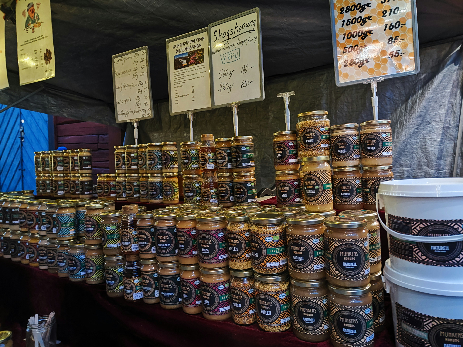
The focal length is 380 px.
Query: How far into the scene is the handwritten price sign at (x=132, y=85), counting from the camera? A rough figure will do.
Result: 59 inches
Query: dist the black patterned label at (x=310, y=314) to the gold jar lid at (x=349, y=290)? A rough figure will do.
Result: 4 inches
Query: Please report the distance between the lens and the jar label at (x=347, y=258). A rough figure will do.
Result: 29 inches
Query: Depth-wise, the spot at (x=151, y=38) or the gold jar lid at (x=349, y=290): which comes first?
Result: The gold jar lid at (x=349, y=290)
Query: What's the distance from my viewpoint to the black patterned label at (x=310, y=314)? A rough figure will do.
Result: 30 inches
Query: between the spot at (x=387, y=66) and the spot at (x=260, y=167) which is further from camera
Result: The spot at (x=260, y=167)
